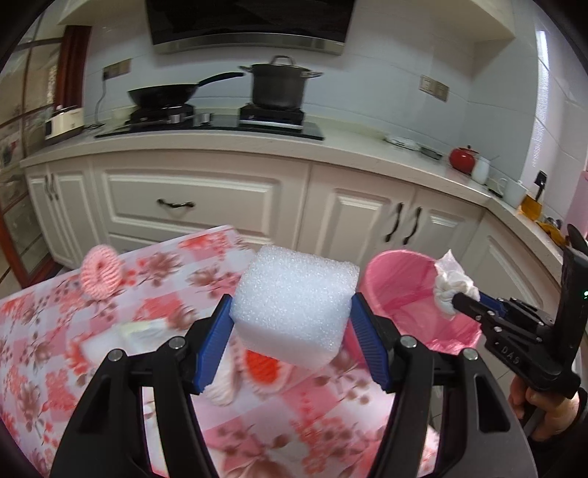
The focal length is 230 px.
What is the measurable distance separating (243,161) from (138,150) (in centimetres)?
32.0

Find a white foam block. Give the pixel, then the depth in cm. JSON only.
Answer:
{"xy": [294, 298], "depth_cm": 11.8}

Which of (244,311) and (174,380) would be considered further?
(244,311)

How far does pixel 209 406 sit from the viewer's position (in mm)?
199

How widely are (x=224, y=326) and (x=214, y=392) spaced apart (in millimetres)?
148

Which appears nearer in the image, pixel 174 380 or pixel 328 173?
pixel 174 380

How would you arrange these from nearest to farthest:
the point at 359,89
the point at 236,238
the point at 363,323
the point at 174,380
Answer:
the point at 174,380, the point at 363,323, the point at 236,238, the point at 359,89

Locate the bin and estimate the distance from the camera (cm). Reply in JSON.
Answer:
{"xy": [404, 294], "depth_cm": 44.6}

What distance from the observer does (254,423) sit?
19.5cm

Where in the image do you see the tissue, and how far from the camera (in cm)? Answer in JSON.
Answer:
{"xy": [452, 283], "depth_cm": 18.6}

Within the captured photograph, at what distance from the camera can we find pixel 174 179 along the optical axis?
55.2cm

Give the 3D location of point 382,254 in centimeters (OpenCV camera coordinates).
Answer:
(16.0, 2.3, 38.2)

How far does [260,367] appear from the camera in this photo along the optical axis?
202 mm

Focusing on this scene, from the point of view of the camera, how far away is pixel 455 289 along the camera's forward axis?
183 mm

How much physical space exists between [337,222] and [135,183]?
2.020ft

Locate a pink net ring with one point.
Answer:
(101, 274)

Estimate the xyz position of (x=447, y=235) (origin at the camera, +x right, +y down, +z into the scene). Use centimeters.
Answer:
(49.6, -2.1, 60.8)

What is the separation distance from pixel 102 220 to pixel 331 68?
115.4 centimetres

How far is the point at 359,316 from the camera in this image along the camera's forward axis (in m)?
0.105

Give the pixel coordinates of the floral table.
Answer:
[55,331]

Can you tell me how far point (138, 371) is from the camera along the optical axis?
0.198 ft

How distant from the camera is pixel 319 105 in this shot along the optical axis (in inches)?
35.71
